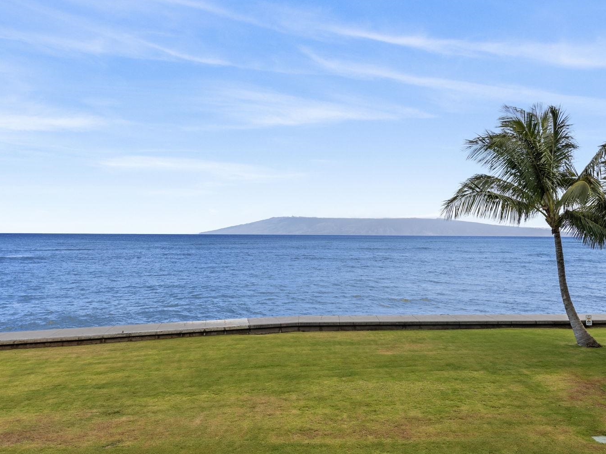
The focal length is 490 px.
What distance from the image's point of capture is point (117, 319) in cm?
3253

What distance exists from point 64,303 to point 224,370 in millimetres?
33049

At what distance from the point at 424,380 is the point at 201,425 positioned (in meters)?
4.47

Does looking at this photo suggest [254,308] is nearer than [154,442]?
No

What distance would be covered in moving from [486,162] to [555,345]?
219 inches

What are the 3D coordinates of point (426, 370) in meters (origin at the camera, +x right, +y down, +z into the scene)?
(2.71, 3.14, 10.60)

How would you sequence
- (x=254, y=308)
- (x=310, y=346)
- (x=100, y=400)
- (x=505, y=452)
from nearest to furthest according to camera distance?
1. (x=505, y=452)
2. (x=100, y=400)
3. (x=310, y=346)
4. (x=254, y=308)

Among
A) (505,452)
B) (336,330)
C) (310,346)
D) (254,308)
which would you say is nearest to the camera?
(505,452)

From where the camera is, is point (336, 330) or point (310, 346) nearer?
point (310, 346)

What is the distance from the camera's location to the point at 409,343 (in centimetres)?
1357

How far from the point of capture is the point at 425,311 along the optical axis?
33.6 m

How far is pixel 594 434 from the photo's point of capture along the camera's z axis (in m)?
6.71

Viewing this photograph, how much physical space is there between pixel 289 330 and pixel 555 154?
9604 millimetres

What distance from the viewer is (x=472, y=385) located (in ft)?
30.4

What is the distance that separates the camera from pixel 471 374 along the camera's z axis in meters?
10.1

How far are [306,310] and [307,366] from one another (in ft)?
77.4

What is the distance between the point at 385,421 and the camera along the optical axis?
7565mm

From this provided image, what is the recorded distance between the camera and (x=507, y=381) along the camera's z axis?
31.2 ft

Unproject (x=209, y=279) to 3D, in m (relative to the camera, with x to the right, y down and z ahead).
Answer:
(-10.47, 6.01, 57.75)

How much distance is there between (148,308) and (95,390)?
90.7ft

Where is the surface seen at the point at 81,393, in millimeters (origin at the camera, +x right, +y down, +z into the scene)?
(-4038, 3078, 9648)

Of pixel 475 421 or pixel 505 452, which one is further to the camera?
pixel 475 421

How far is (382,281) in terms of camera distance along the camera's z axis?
54.5 m
